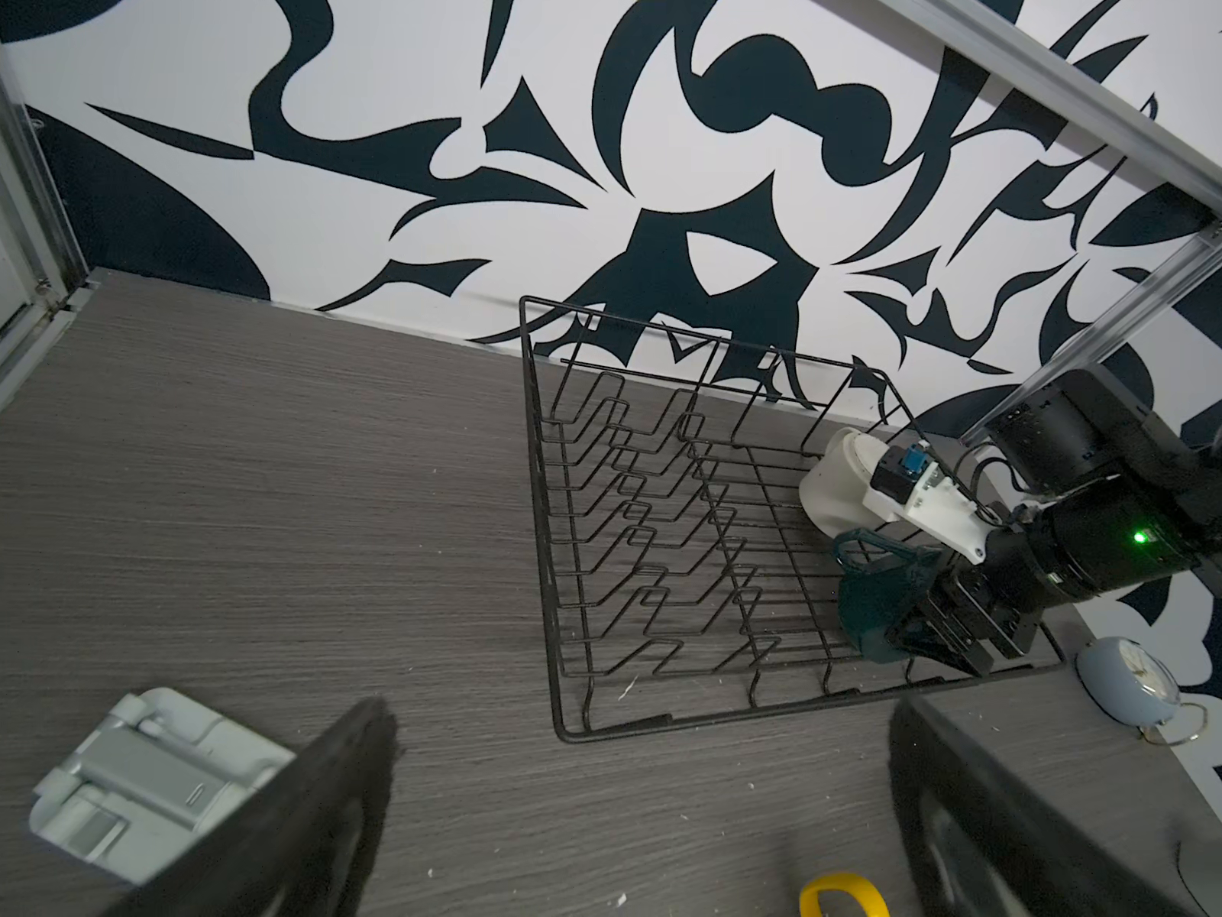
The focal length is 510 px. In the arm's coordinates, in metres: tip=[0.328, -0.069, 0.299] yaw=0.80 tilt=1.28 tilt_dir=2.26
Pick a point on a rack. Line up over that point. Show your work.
Rack: at (686, 565)
Going straight down, the gripper lands at: (445, 912)
Gap right in the picture: about 0.163 m
Gap up in the picture: about 0.237 m
Picture right, in the arm's axes = (cos(yaw), sin(yaw)) = (cos(0.80), sin(0.80)) = (0.697, 0.717)
Picture up, in the arm's axes = (-sin(yaw), cos(yaw)) = (-0.717, 0.697)
Move = gap right * picture right + gap up * picture up = 0.163 * (0.697, 0.717) + 0.237 * (-0.717, 0.697) = (-0.056, 0.282) m
Target = tip + move = (0.328, -0.069) + (-0.056, 0.282) = (0.272, 0.213) m
Length of the move = sqrt((-0.056)^2 + 0.282^2) = 0.288 m
Already lined up (within 0.02 m)? 0.288 >= 0.02, so no
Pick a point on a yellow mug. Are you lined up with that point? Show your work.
Yellow mug: at (849, 883)
Going straight down, the gripper lands at: (445, 912)
Gap right in the picture: about 0.219 m
Gap up in the picture: about 0.011 m
Picture right, in the arm's axes = (cos(yaw), sin(yaw)) = (cos(0.80), sin(0.80)) = (0.697, 0.717)
Picture up, in the arm's axes = (-sin(yaw), cos(yaw)) = (-0.717, 0.697)
Move = gap right * picture right + gap up * picture up = 0.219 * (0.697, 0.717) + 0.011 * (-0.717, 0.697) = (0.145, 0.165) m
Target = tip + move = (0.328, -0.069) + (0.145, 0.165) = (0.473, 0.096) m
Length of the move = sqrt(0.145^2 + 0.165^2) = 0.220 m
Lined up (within 0.02 m)? 0.220 >= 0.02, so no
